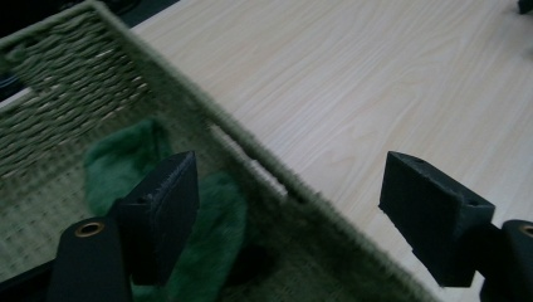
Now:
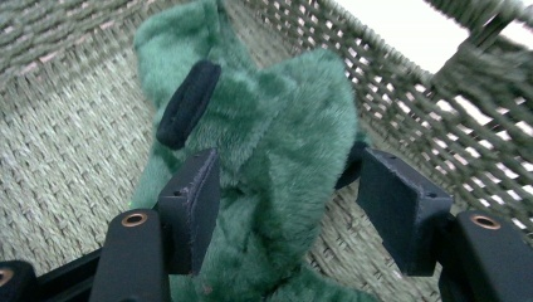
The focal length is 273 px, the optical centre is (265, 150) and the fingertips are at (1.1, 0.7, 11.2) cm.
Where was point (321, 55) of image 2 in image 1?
[218, 181]
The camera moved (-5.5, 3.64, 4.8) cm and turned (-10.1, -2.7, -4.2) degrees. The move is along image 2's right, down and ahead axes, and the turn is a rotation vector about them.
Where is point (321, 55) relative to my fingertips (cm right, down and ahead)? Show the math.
Match in image 1: (218, 181)
Lens distortion: small
Corrected for the turn = (218, 181) rotated by (10.1, 2.7, 4.2) degrees = (231, 130)
Parallax in x = 231 - 321 = -90 px
Pixels from centre = 231 - 265 = -34 px
Depth = (focal length * move right - pixels from centre * move ahead) / parallax = (273 * (-5.5) - (-34) * 4.8) / (-90) = (-1501.5 - (-163.2)) / (-90) = -1338.3 / (-90) = 14.9 cm
Right of the camera = (x - centre x) * depth / focal length = (321 - 265) * 14.9 / 273 = 3.1 cm
Down from the camera = (y - centre y) * depth / focal length = (55 - 150) * 14.9 / 273 = -5.2 cm
Offset = (right, down, depth) - fingertips = (3.1, -5.2, 14.9) - (1.1, 0.7, 11.2) = (2.0, -5.9, 3.7) cm
Would the fingertips close on that exact spot? no
